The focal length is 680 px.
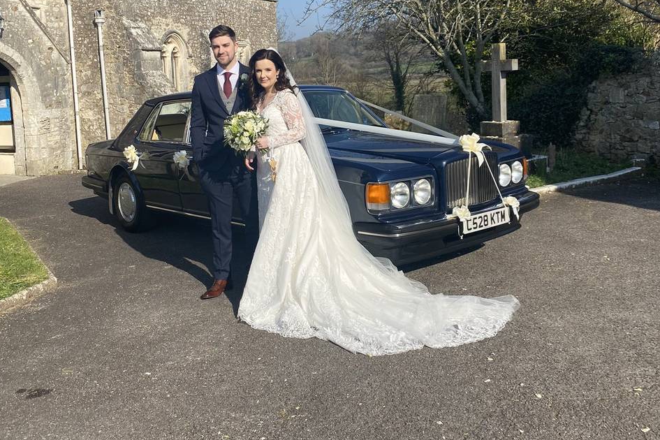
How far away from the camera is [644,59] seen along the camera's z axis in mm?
12398

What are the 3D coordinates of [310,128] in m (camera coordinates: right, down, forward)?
(-0.17, -0.78, 5.80)

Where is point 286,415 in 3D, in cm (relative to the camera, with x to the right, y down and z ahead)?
(-24, 110, 385)

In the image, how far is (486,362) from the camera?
173 inches

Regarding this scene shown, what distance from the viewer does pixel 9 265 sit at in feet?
23.5

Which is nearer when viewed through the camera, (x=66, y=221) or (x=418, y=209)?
(x=418, y=209)

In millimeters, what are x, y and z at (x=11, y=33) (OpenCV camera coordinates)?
(-6948, -4076, 14898)

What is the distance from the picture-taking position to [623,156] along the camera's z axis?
1285 cm

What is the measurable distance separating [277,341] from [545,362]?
1866 millimetres

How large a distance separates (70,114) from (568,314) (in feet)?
47.9

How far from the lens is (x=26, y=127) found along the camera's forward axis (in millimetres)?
15775

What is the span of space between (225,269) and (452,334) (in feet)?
7.41

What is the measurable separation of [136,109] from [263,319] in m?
12.2

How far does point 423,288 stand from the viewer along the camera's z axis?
5.65 meters

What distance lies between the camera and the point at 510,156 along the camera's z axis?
263 inches

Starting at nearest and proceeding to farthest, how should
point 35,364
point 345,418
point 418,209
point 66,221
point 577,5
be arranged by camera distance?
point 345,418 < point 35,364 < point 418,209 < point 66,221 < point 577,5

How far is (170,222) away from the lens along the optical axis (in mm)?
9280

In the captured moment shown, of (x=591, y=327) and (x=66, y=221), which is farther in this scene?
(x=66, y=221)

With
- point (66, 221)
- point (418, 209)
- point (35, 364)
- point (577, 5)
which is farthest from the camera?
point (577, 5)

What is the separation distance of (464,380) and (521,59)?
13014mm

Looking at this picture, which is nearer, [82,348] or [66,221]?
[82,348]

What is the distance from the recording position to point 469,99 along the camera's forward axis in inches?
604

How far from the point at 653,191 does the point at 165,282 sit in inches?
299
